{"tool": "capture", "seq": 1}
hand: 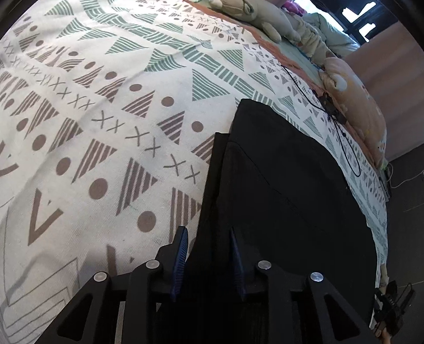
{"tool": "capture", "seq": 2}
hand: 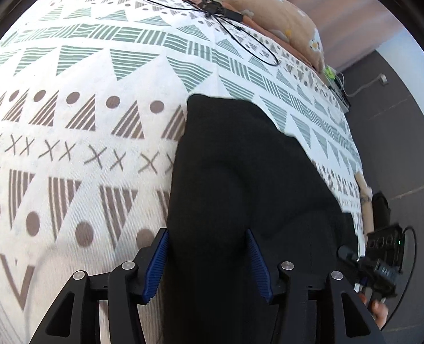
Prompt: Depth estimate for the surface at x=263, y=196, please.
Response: 14.9 centimeters

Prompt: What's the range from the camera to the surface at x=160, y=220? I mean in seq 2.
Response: 11.8 centimeters

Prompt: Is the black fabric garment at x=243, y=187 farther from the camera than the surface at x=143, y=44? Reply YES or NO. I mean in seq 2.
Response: NO

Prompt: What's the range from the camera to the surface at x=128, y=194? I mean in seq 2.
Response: 11.3 centimeters

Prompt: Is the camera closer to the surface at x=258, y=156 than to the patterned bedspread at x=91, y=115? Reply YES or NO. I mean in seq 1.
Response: NO

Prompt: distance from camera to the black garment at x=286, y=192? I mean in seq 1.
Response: 19.8 centimeters

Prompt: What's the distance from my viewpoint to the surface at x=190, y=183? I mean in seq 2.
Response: 12.3 centimeters

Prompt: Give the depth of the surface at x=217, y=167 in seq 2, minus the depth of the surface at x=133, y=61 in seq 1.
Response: -6.9 centimeters

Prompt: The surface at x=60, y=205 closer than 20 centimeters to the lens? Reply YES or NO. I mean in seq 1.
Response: YES

